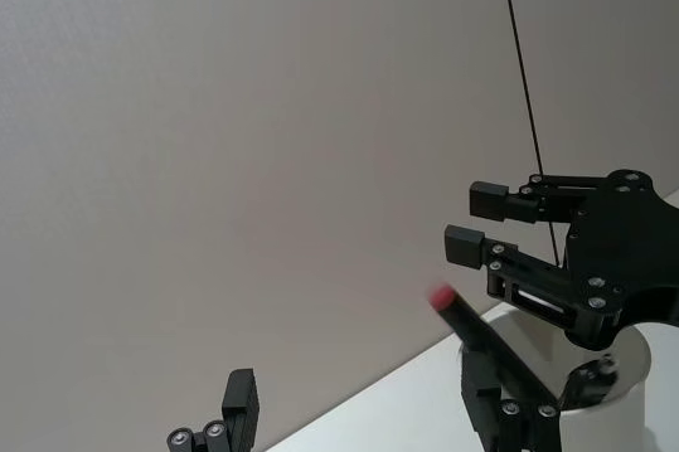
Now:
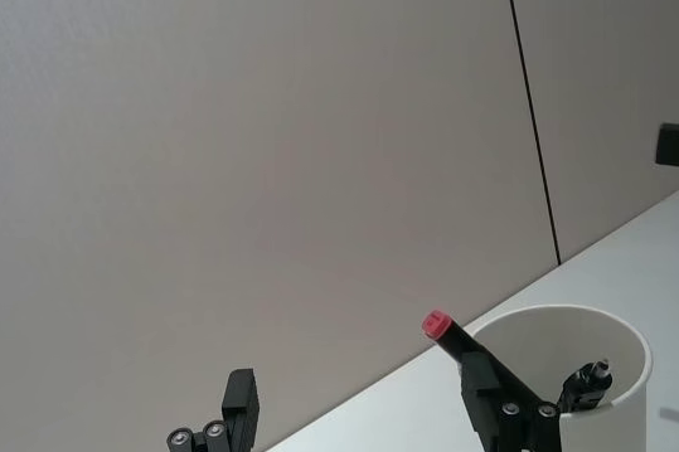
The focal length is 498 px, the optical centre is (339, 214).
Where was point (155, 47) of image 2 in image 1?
[153, 46]
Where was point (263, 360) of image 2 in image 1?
[262, 362]
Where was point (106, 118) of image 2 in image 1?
[104, 118]
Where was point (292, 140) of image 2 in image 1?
[291, 139]
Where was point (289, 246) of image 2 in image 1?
[287, 246]
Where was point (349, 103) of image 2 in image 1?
[348, 103]
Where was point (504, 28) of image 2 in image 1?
[502, 27]
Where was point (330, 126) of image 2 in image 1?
[329, 126]
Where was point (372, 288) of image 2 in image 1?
[371, 288]
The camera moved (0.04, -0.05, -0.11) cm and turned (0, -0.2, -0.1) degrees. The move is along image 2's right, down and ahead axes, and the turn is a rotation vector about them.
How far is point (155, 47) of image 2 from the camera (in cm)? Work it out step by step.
In image 1: (153, 46)
Lens distortion: small
With the camera's turn undone = (153, 46) rotated by (0, 0.2, 0.1) degrees = (155, 46)
Parallax in y = 46 - 47 = -1 px, too small to triangulate
Depth ~ 32.8 cm
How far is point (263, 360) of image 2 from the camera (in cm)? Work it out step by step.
In image 1: (262, 362)
Lens distortion: small
With the camera's turn undone = (262, 362) rotated by (0, 0.2, 0.1) degrees = (264, 362)
Parallax in y = 362 - 360 = 2 px, too small to triangulate
Depth ~ 39.4 cm
